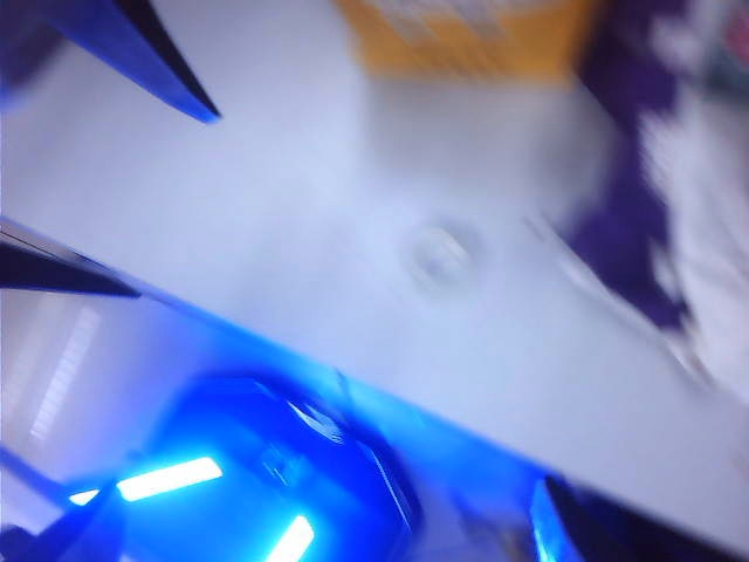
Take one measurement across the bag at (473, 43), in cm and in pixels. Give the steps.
True size ≈ 15.3 cm
Opposite edges: (356, 43), (588, 43)
Size in pixels = 588 - 356 = 232 px
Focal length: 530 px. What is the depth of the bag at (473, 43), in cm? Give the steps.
Distance = focal length · true size / size in pixels = 530 · 15.3 / 232 = 35.0 cm
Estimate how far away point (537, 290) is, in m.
0.36
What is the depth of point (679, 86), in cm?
30.3
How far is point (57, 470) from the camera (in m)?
1.19
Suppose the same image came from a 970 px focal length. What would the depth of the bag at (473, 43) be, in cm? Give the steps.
Distance = focal length · true size / size in pixels = 970 · 15.3 / 232 = 64.0 cm
